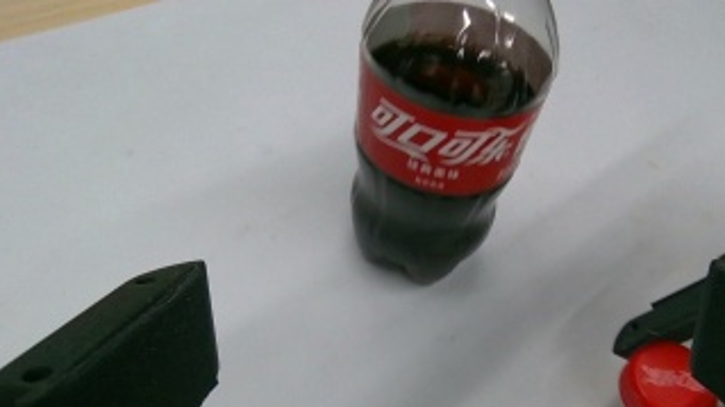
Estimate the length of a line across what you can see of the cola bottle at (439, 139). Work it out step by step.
Actual size ≈ 5.5 cm
Opposite edges: (357, 137), (523, 143)
Size in pixels = √((523 − 357)² + (143 − 137)²) = 166 px
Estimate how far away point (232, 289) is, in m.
0.207
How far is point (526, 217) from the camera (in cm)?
25.3
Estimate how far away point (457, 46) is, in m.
0.136
